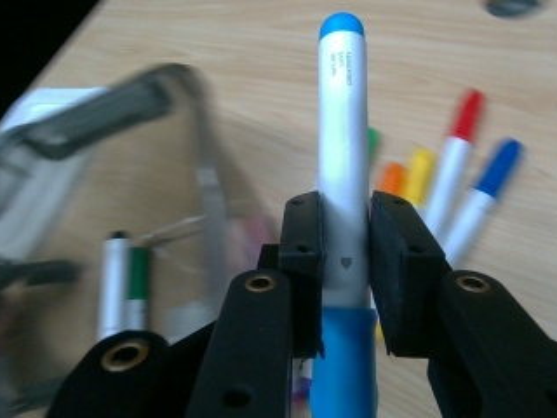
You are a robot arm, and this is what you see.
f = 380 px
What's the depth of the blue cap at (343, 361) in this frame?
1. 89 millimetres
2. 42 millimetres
1
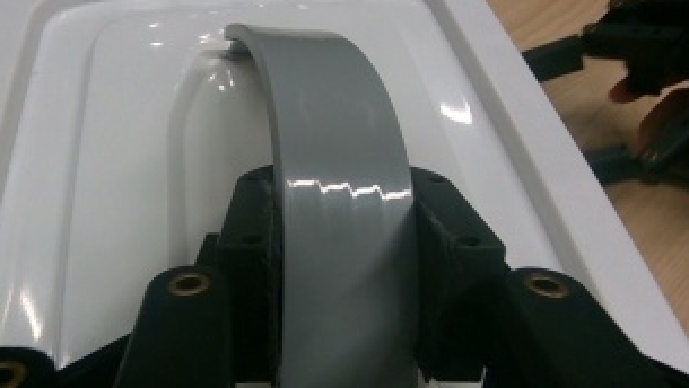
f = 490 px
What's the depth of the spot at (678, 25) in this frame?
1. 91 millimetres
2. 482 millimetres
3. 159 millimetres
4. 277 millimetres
4
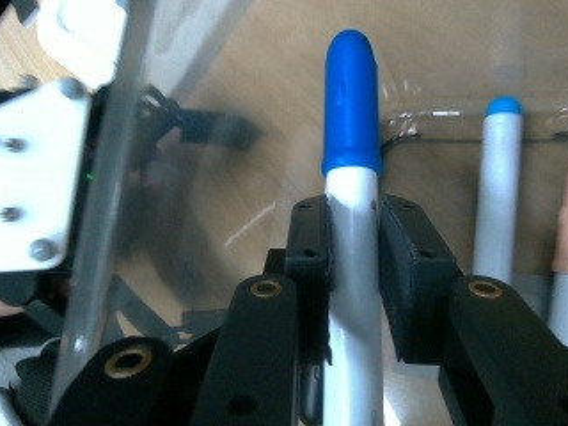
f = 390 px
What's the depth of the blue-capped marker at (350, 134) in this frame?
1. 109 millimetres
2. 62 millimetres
1
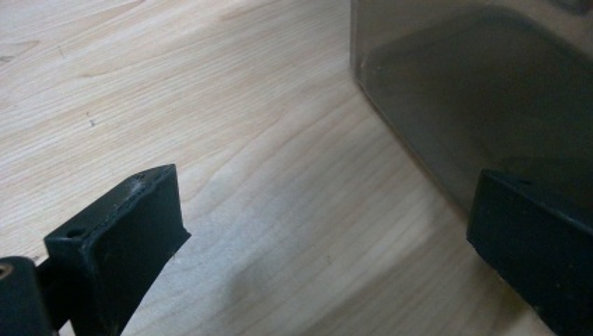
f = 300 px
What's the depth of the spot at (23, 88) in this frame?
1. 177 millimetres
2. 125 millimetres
1
